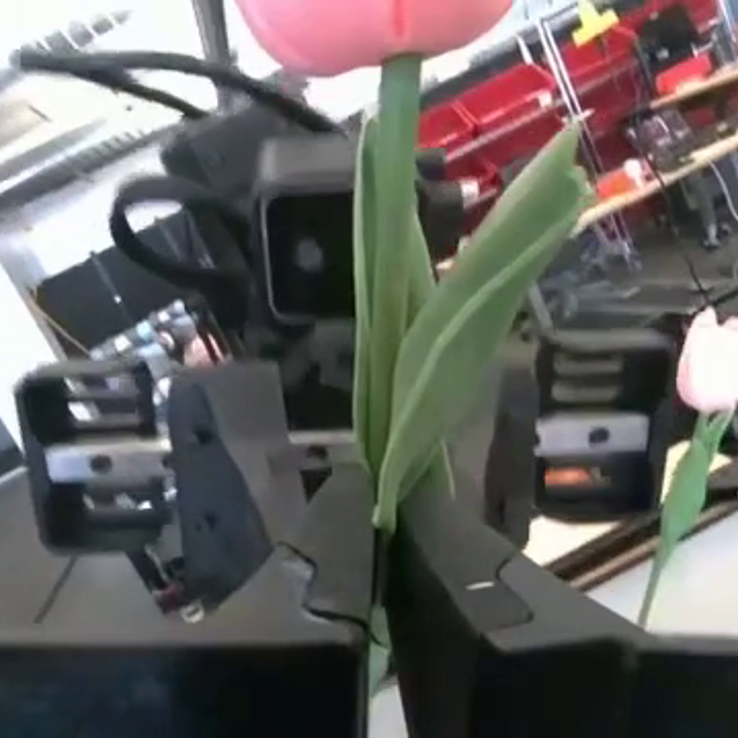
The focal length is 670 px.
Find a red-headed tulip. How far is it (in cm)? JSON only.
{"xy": [714, 376], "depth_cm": 31.3}
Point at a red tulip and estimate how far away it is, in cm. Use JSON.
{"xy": [326, 37], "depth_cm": 9.3}
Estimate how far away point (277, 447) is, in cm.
15.3
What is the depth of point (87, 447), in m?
0.187
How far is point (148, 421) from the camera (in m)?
0.193
